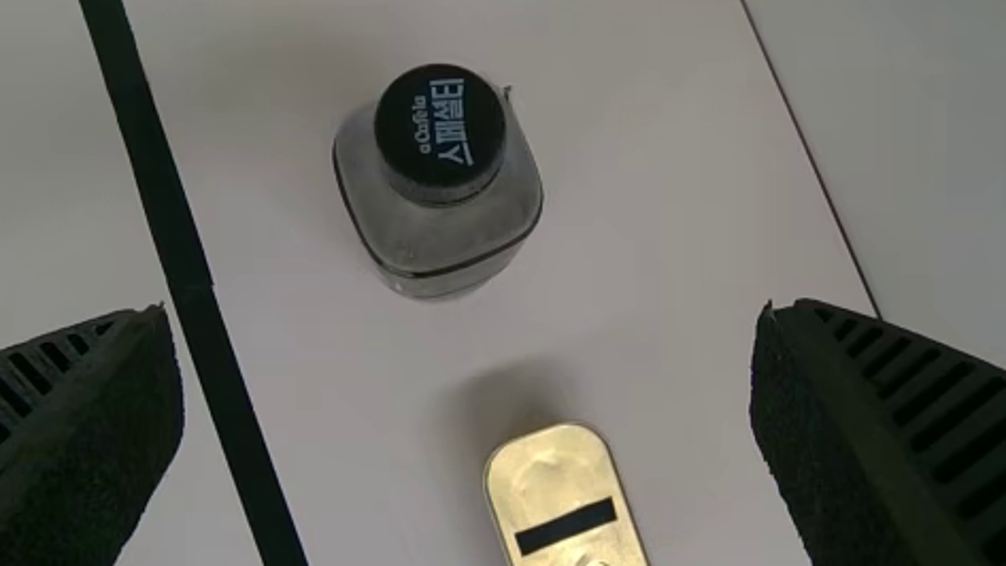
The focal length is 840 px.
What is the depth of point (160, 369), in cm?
10.9
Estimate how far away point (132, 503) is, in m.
0.100
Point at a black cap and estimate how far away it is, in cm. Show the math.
Position in the image: (437, 120)
Opposite edges: (440, 64), (440, 203)
Size in pixels = 203 - 64 = 139 px
True size ≈ 4.1 cm
Distance from the camera = focal length · true size / size in pixels = 840 · 4.1 / 139 = 24.8 cm
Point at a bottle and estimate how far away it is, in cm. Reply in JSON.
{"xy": [437, 177], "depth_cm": 24.1}
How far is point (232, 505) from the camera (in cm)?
37.3
